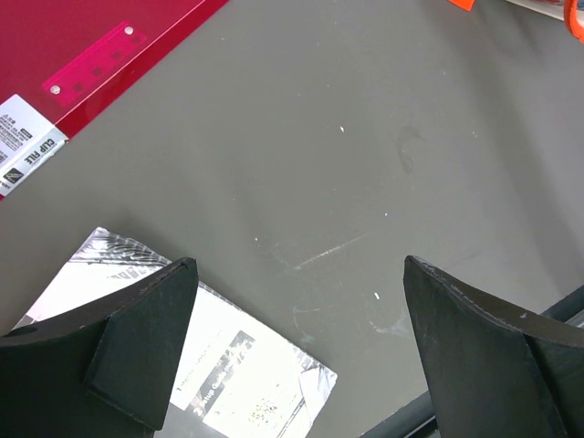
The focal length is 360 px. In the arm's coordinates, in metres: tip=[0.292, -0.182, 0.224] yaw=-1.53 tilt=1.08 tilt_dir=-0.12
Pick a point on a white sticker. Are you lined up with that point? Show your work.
White sticker: at (31, 139)
Going straight down, the gripper lands at: (241, 278)
Gap right in the image ≈ -0.182 m
Gap up in the image ≈ 0.113 m
Image right, in the arm's axes = (cos(yaw), sin(yaw)) = (cos(-1.53), sin(-1.53)) = (0.041, -0.999)
Image up, in the arm's axes = (-sin(yaw), cos(yaw)) = (0.999, 0.041)
Move = gap right × image right + gap up × image up = -0.182 × (0.041, -0.999) + 0.113 × (0.999, 0.041) = (0.105, 0.186) m
Goal = tip + move = (0.292, -0.182) + (0.105, 0.186) = (0.397, 0.004) m
Distance to move = √(0.105² + 0.186²) = 0.214 m
Lined up (within 0.02 m)? 0.214 ≥ 0.02, so no
